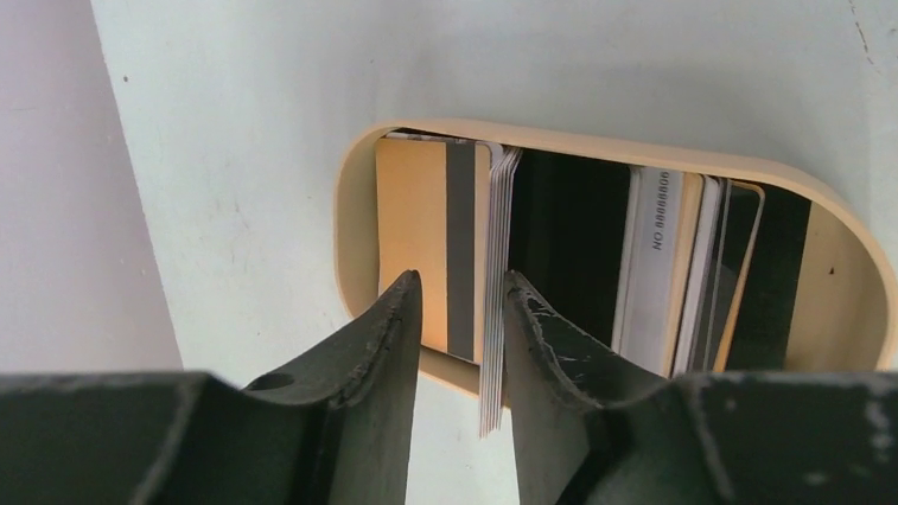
L/R of the tan tray located at (846, 314) w.r.t. gripper: Right
